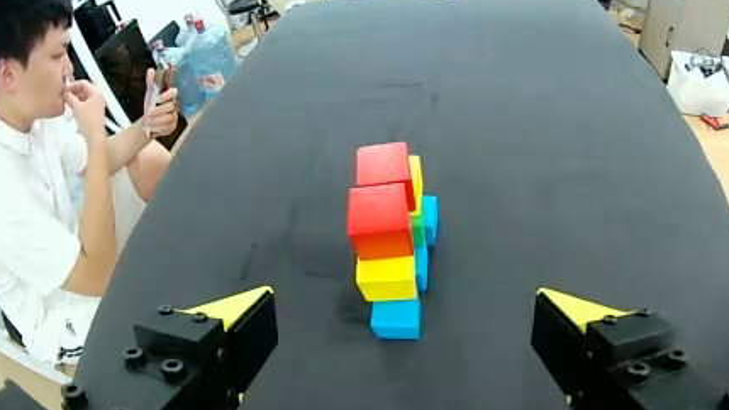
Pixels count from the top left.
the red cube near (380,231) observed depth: 6.9 inches
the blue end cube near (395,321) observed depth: 8.8 inches
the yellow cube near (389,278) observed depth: 7.3 inches
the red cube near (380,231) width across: 1.2 inches
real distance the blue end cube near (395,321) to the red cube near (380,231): 3.4 inches
